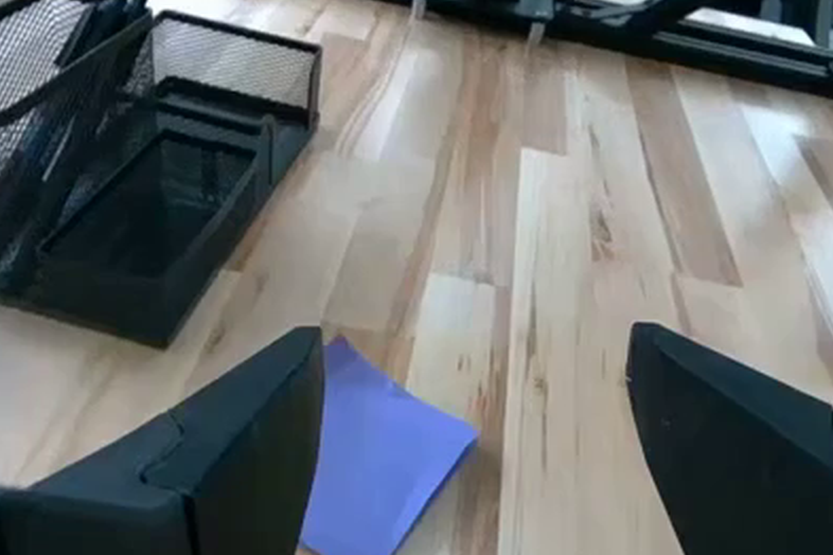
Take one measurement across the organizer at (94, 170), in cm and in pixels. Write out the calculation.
Physical size ≈ 11.9 cm
Edges: (41, 312), (106, 42)
Size in pixels = √((106 − 41)² + (312 − 42)²) = 278 px
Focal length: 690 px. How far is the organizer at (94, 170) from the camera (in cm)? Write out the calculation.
Distance = focal length × physical size / size in pixels = 690 × 11.9 / 278 = 29.5 cm
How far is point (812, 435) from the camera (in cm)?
6.9
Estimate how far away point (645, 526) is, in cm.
27.1
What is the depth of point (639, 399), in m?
0.102
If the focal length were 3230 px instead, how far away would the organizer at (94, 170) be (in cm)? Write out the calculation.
Distance = focal length × physical size / size in pixels = 3230 × 11.9 / 278 = 138.3 cm
